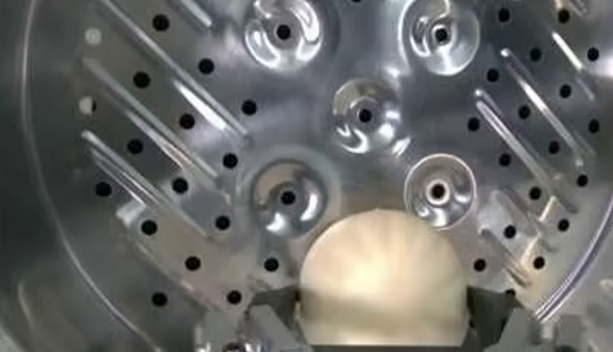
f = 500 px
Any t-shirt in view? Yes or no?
No
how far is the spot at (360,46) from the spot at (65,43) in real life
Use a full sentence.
The actual distance between the spot at (65,43) and the spot at (360,46) is close to 11.9 cm.
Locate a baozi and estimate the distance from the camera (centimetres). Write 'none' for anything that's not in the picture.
(377,276), 22.5 cm
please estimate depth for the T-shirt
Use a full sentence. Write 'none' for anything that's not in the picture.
none
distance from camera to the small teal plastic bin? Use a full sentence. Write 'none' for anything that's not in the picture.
none
